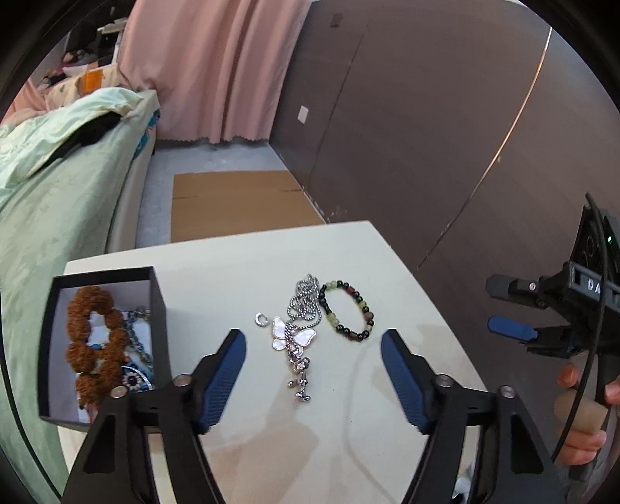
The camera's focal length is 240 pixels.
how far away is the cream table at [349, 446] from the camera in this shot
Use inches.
approximately 6.0 inches
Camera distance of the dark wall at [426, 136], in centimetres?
approximately 55.6 centimetres
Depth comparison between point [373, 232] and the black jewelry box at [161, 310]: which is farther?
point [373, 232]
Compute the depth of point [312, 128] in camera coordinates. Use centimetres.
approximately 104.5 centimetres
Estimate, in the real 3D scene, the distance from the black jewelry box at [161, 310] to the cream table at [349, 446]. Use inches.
approximately 7.3 inches
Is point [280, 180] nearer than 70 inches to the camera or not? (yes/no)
yes
